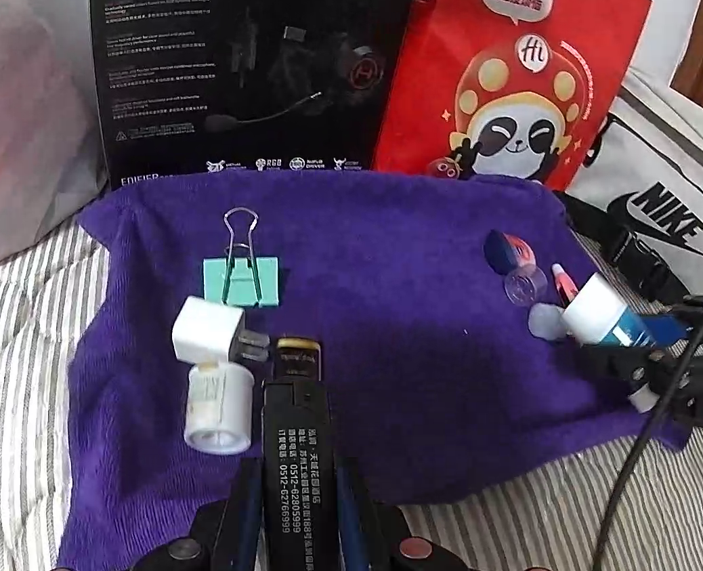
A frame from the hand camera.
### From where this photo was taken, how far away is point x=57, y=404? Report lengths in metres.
0.165 m.

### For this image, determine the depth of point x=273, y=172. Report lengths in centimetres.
26.8 cm.

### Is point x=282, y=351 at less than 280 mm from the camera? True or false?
True.

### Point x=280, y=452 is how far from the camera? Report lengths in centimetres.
11.2 cm.

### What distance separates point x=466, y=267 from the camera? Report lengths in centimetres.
29.5 cm.

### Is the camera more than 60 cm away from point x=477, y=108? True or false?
False.

